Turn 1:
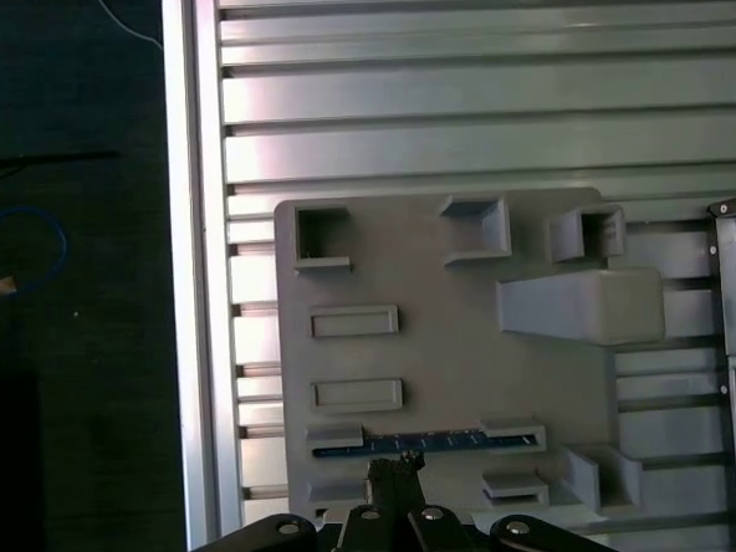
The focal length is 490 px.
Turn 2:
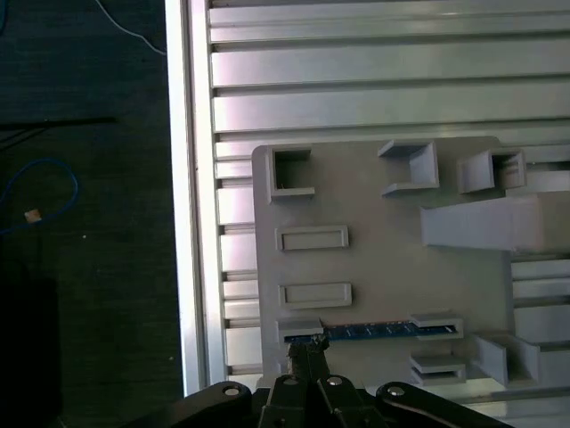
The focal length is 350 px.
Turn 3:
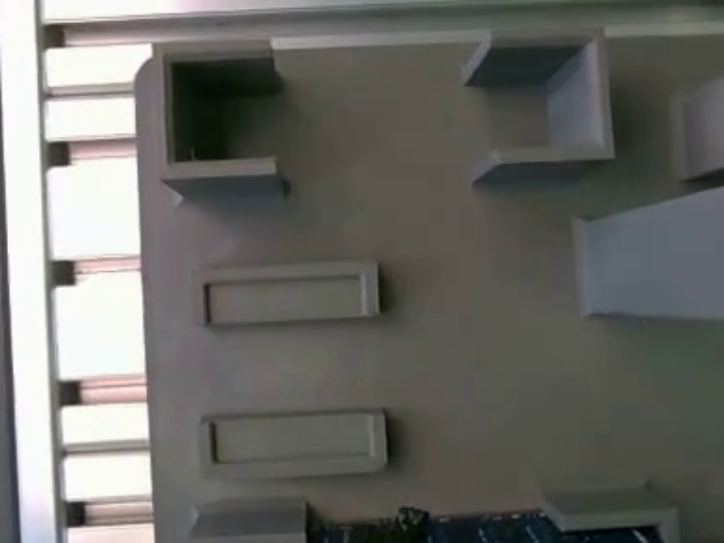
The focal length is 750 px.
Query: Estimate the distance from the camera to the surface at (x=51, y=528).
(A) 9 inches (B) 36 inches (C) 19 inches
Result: A
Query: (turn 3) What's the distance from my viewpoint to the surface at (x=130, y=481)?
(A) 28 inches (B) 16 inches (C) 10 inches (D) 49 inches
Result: C
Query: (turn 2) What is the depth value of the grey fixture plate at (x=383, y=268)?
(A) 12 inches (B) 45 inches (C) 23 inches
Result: A
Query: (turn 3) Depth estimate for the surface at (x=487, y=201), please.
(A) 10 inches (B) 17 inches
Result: A
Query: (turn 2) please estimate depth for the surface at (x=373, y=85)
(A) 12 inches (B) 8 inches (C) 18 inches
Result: A
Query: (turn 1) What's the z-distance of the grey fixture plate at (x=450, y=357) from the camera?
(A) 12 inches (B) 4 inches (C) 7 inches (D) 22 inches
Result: A
